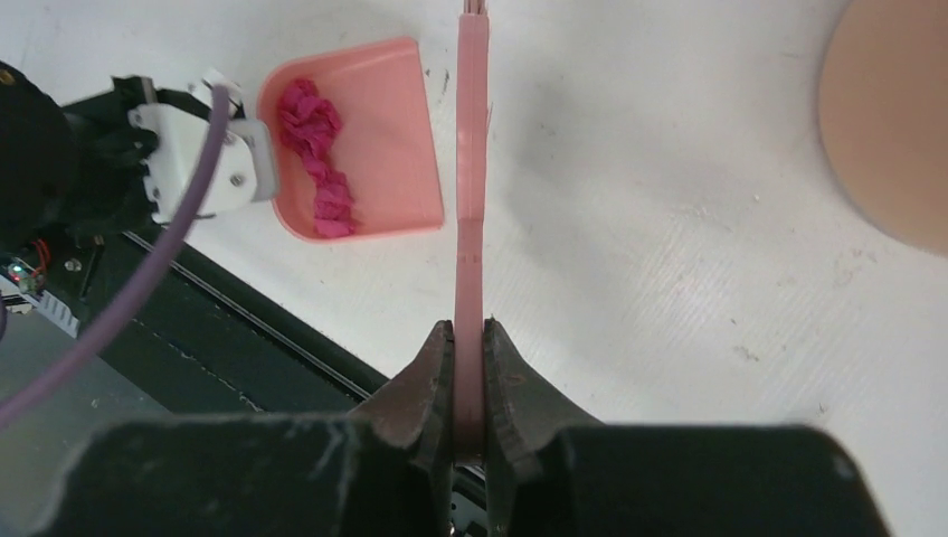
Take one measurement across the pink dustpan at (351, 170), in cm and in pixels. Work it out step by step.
Real size ≈ 14.7 cm
Endpoints: (333, 53), (362, 236)
Size in the image = √((362 - 333)² + (236 - 53)²) = 185 px
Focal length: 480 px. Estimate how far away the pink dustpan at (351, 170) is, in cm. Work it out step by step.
Depth = focal length · real size / size in the image = 480 · 14.7 / 185 = 38.1 cm
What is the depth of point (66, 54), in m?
0.46
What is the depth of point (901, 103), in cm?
28.9
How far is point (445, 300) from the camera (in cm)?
38.5
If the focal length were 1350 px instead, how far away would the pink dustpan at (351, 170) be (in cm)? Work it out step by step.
Depth = focal length · real size / size in the image = 1350 · 14.7 / 185 = 107.3 cm
